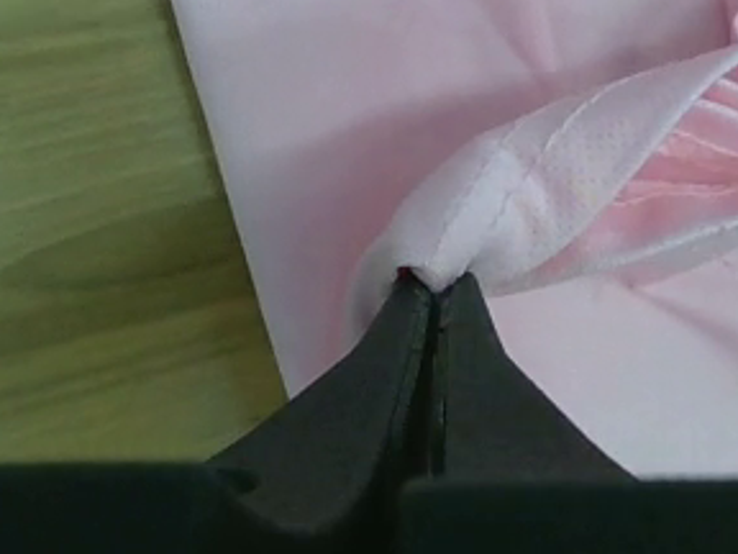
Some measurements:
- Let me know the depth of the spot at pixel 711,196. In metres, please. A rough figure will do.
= 0.17
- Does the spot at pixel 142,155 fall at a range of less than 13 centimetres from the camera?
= No
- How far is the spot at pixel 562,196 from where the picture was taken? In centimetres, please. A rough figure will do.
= 15
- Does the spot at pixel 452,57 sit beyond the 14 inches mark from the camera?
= No
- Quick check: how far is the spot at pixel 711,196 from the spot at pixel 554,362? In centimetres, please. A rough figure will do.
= 6
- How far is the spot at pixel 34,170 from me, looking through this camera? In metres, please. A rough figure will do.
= 0.19
